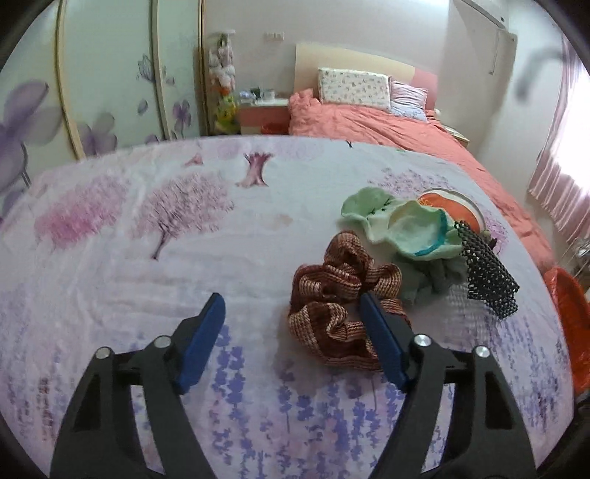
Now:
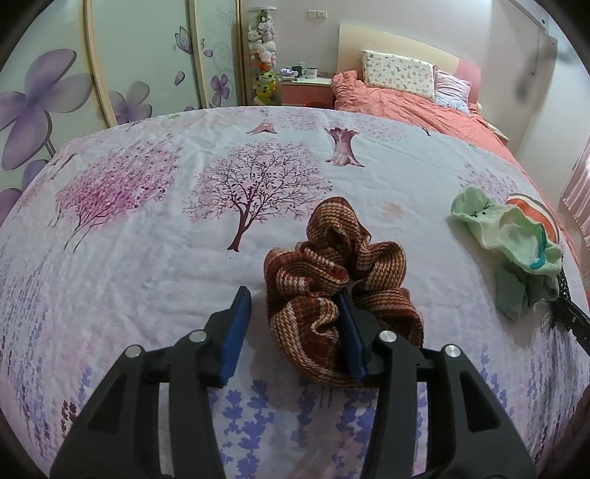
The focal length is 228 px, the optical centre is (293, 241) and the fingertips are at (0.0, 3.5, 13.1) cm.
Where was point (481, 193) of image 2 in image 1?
[380, 192]
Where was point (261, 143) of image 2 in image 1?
[189, 174]
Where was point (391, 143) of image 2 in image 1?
[304, 160]
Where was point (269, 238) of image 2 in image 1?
[179, 250]
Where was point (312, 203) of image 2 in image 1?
[214, 221]
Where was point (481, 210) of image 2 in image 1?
[380, 207]
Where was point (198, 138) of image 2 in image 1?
[143, 172]
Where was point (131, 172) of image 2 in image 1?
[91, 203]
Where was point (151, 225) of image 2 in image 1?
[104, 244]
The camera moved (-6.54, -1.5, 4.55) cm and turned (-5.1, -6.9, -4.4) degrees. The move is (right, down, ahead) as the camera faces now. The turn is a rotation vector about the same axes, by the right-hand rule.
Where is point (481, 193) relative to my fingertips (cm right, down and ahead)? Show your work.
Same point in image 1: (380, 192)
Lens distortion: too large to triangulate
Estimated depth ≈ 16.8 cm
Right of the camera ≈ 19.2 cm
Down from the camera ≈ -4.8 cm
From the fingertips = (right, down, depth) - fingertips = (19.2, -4.8, 16.8) - (0.0, 3.5, 13.1) = (19.2, -8.3, 3.7) cm
Between the fingers? no
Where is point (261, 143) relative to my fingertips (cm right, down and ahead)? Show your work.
Same point in image 1: (189, 174)
Lens distortion: too large to triangulate
Estimated depth ≈ 24.0 cm
Right of the camera ≈ -3.6 cm
Down from the camera ≈ -11.1 cm
From the fingertips = (right, down, depth) - fingertips = (-3.6, -11.1, 24.0) - (0.0, 3.5, 13.1) = (-3.6, -14.6, 10.9) cm
Between the fingers? no
